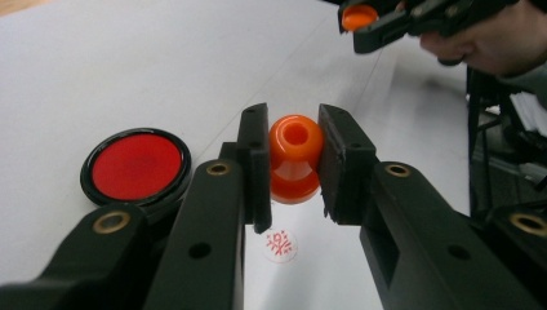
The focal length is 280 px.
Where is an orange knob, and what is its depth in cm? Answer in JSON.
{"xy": [294, 132], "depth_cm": 9.9}
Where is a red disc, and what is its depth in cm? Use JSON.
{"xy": [137, 164], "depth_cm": 18.6}
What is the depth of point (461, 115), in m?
0.29
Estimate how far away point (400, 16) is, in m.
0.20
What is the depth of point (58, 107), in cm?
22.8
